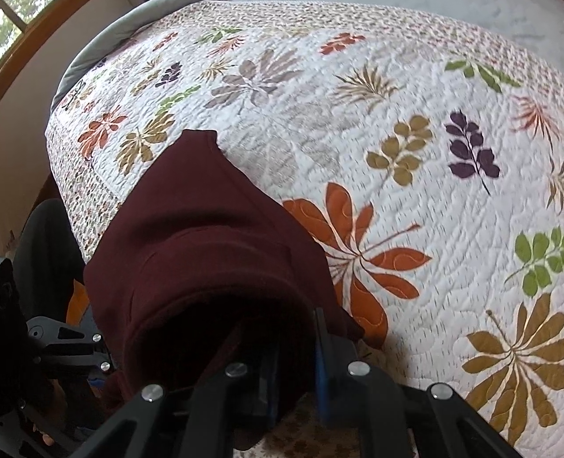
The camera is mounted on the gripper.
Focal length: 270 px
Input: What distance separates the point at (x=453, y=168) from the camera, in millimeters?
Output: The depth is 217 millimeters.
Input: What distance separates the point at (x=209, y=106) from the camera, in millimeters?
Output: The depth is 377 millimeters.
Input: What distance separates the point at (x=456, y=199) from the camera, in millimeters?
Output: The depth is 206 millimeters.
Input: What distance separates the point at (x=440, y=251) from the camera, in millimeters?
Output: The depth is 194 millimeters.
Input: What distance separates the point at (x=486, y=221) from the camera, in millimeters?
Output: The depth is 188 millimeters.
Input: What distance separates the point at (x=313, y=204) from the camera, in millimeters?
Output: The depth is 249 millimeters.
